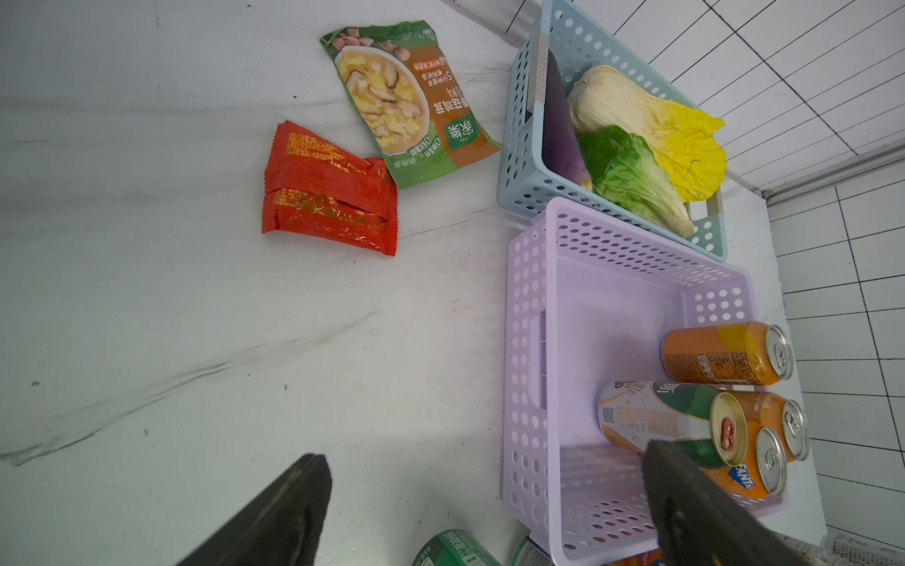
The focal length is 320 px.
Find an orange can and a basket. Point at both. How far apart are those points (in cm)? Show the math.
Orange can: at (730, 354), depth ≈ 33.6 cm
Basket: at (604, 286), depth ≈ 39.2 cm
Difference across the image ≈ 12.8 cm
Depth difference = 39.2 − 33.6 = 5.6 cm
Total distance = √(difference across the image² + depth difference²) = √(12.8² + 5.6²) = 14.0 cm
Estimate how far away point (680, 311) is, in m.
0.446
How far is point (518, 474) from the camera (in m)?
0.256
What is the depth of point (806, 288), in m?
0.634
